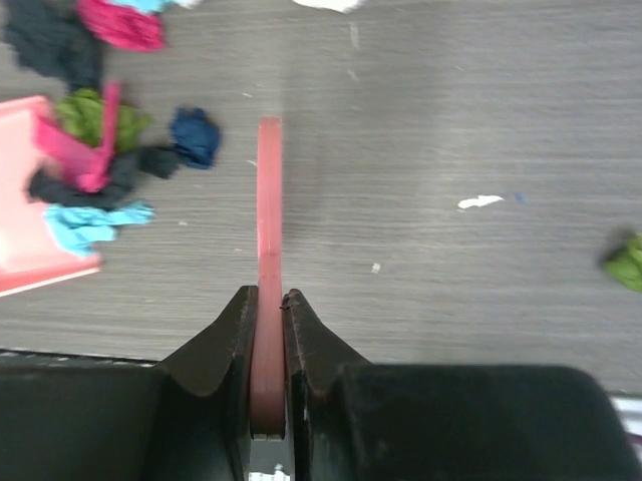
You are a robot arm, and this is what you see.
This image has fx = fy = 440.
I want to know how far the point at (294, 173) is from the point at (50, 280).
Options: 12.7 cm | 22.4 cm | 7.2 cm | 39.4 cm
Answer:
22.4 cm
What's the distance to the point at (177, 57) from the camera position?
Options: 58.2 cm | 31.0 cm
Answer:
31.0 cm
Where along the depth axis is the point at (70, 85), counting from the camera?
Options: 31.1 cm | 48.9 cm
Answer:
31.1 cm
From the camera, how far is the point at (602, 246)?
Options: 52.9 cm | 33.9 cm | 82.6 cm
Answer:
33.9 cm
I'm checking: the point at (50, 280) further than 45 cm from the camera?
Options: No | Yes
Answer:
No
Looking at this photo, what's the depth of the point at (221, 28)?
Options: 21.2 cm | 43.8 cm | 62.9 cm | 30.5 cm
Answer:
30.5 cm
